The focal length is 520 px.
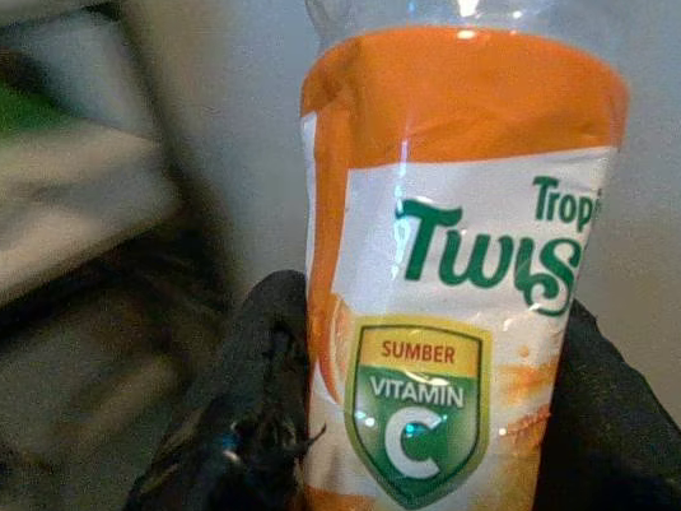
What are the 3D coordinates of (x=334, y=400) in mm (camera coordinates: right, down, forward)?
(-1, 18, 63)

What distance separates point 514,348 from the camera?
60 millimetres

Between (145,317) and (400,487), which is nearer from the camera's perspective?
(400,487)

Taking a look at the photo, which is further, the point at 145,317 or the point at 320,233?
the point at 145,317

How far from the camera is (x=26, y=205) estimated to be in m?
0.542

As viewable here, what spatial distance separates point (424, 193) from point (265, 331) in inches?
1.11

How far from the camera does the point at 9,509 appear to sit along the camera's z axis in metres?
0.870

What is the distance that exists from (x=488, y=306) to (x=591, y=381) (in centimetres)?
1.7

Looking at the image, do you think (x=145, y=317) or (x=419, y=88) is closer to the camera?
(x=419, y=88)

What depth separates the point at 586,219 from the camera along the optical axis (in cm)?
6.0

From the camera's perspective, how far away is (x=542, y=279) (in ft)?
0.197

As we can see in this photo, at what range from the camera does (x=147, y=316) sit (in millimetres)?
830

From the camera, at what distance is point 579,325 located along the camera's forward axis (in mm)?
70

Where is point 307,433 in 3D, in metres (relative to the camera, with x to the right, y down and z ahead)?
(-0.004, 0.022, 0.064)

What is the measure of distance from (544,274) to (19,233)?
0.537 m

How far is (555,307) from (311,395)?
3.2cm

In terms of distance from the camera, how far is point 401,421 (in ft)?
0.196

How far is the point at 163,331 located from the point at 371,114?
86.3 centimetres

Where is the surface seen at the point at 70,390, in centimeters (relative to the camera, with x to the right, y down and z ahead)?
(-44.0, 22.1, 86.4)

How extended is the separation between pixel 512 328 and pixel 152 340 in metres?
0.891

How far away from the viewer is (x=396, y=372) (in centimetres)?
6.0
